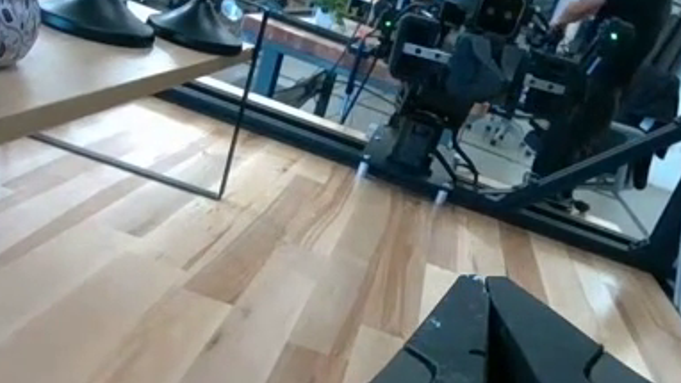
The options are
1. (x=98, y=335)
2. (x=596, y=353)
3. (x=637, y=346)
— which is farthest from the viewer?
(x=637, y=346)

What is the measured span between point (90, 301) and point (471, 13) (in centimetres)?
43.0

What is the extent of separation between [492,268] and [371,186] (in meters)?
0.198

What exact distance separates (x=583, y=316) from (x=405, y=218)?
0.224 metres

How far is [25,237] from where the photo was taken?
1.428ft

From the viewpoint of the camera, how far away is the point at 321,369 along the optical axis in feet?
1.235

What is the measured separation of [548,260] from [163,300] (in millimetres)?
462

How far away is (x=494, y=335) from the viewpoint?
0.084 m

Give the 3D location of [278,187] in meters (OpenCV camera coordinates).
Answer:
(-0.064, -0.003, 0.644)

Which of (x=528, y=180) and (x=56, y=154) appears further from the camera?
(x=528, y=180)

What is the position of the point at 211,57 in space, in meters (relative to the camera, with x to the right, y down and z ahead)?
(-0.090, -0.096, 0.437)

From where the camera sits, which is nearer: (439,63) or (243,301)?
(243,301)

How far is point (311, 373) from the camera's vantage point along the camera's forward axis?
37.0 centimetres

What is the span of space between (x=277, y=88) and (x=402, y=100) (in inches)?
57.17

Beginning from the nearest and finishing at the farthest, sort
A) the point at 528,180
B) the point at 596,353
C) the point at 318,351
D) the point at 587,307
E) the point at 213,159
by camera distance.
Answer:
the point at 596,353, the point at 318,351, the point at 587,307, the point at 213,159, the point at 528,180

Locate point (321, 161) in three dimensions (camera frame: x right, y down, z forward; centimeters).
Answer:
(-2.1, -3.9, 77.0)

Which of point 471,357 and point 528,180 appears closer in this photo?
point 471,357

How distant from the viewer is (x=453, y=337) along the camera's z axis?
78mm

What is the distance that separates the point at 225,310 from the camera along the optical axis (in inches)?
16.15

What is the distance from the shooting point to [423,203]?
72.6cm

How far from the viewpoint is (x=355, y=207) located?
64.9cm

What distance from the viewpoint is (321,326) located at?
0.420 m

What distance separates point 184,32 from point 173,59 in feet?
0.161
